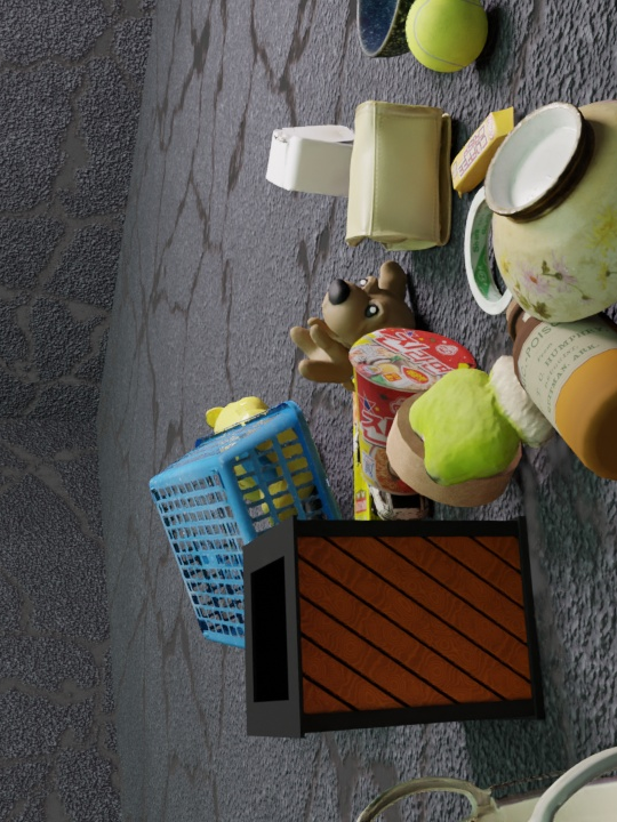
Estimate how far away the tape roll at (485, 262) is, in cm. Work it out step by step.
Opposite edges: (474, 195), (503, 313)
Actual size ≈ 8.9 cm
Apparent size = √((503 - 474)² + (313 - 195)²) = 122 px
Focal length ≈ 1050 px
Depth = focal length × actual size / apparent size = 1050 × 8.9 / 122 = 76.6 cm
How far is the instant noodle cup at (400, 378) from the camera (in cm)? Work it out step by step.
Opposite edges: (410, 328), (410, 494)
Actual size ≈ 13.5 cm
Apparent size = 494 - 328 = 166 px
Depth = focal length × actual size / apparent size = 1050 × 13.5 / 166 = 85.4 cm
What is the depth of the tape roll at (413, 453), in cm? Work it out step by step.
Opposite edges: (387, 435), (507, 488)
Actual size ≈ 9.4 cm
Apparent size = √((507 - 387)² + (488 - 435)²) = 131 px
Depth = focal length × actual size / apparent size = 1050 × 9.4 / 131 = 75.3 cm
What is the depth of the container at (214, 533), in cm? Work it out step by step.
Opposite edges: (176, 461), (244, 646)
Actual size ≈ 21.0 cm
Apparent size = √((244 - 176)² + (646 - 461)²) = 197 px
Depth = focal length × actual size / apparent size = 1050 × 21.0 / 197 = 111.9 cm
